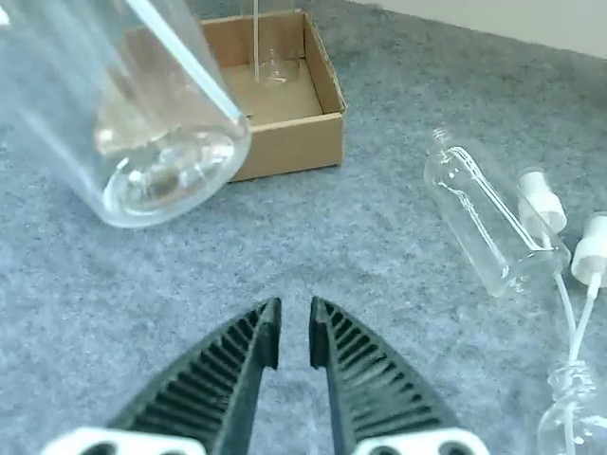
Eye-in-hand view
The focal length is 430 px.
**Question:** If I'm looking through this camera, how far away is the spot at <340, 107>? Don't use digits.
**Answer:** twenty-seven centimetres

**Question:** Depth of the spot at <462, 59> from the viewer? Don't use digits.
**Answer:** thirty-seven centimetres

**Question:** What is the depth value of the spot at <523, 433>? Don't use digits.
**Answer:** eighteen centimetres

**Question:** The spot at <198, 439> is how far from the camera? Don't use digits.
**Answer:** eight centimetres

**Question:** Tell me how far into the scene the spot at <115, 336> sits, measured from the camera. Don't use digits.
**Answer:** twenty-two centimetres

